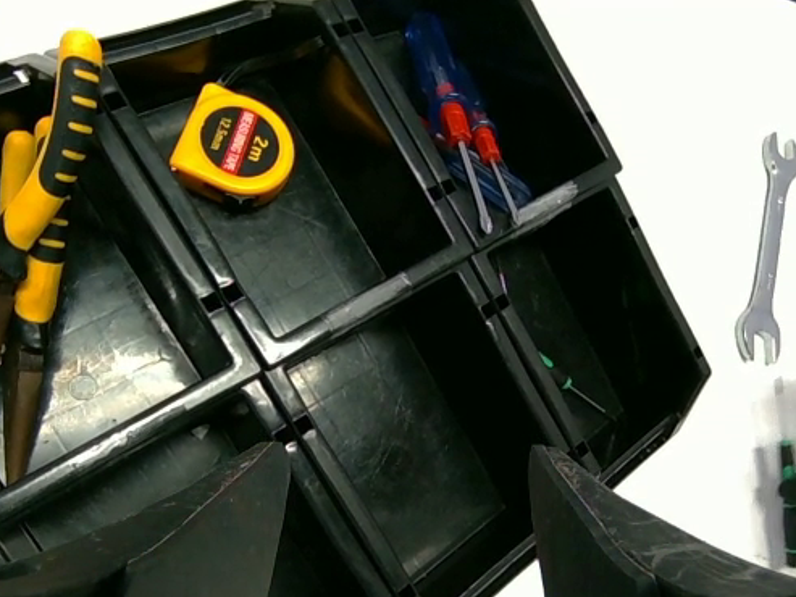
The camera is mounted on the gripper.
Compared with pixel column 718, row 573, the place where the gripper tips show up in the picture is higher.
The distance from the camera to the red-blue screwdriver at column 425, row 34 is 0.384 meters.
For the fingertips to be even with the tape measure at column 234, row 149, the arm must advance 0.219 meters.
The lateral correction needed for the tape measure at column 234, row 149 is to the left.
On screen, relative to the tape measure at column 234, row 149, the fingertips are lower.
